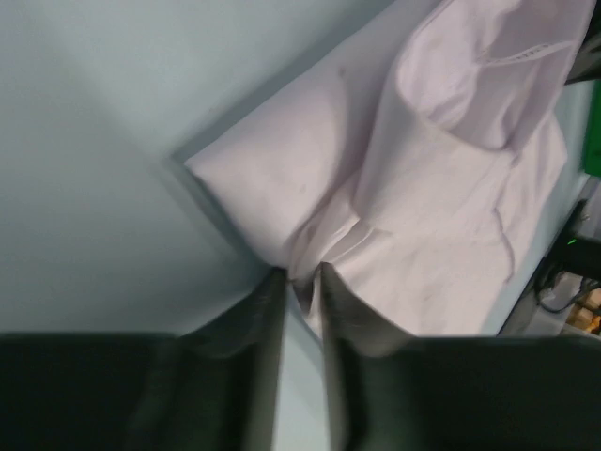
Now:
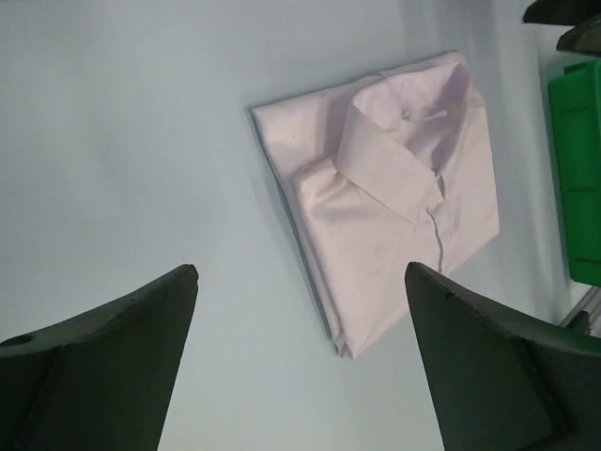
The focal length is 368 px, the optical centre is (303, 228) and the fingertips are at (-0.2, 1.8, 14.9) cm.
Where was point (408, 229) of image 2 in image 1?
[465, 247]
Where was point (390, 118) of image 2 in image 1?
[457, 75]
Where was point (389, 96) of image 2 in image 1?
[462, 26]
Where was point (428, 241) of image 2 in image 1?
[492, 246]
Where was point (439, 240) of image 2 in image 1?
[505, 237]
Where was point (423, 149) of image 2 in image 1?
[492, 123]
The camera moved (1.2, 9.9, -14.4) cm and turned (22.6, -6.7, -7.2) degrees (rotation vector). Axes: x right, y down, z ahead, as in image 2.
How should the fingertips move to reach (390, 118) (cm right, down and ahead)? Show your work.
In image 1: (457, 75)
Lens distortion: small
With the camera's turn undone = (457, 75) rotated by (-22.6, 6.7, 7.2) degrees = (507, 246)
Parallax in y = 246 - 118 = 128 px
Pixels from centre = 246 - 228 = 18 px
Depth = (focal length × move down - pixels from centre × move ahead) / parallax = (368 × 9.9 - 18 × (-14.4)) / 128 = (3643.2 - (-259.2)) / 128 = 3902.4 / 128 = 30.5 cm
Right of the camera = (x - centre x) × depth / focal length = (390 - 303) × 30.5 / 368 = 7.2 cm
Down from the camera = (y - centre y) × depth / focal length = (118 - 228) × 30.5 / 368 = -9.1 cm
Offset = (right, down, depth) - fingertips = (7.2, -9.1, 30.5) - (-0.2, 1.8, 14.9) = (7.4, -10.9, 15.6) cm
Is that point where the fingertips would close? no
